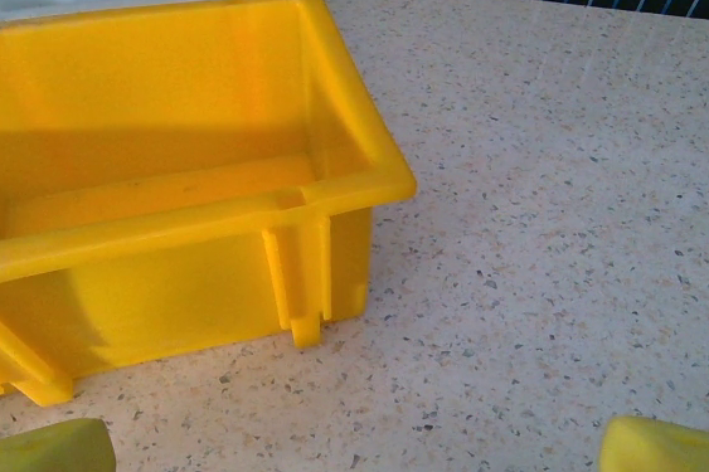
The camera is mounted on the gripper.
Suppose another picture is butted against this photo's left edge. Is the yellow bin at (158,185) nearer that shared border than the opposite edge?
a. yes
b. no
a
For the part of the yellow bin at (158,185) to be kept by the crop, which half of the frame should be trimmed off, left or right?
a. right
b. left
a
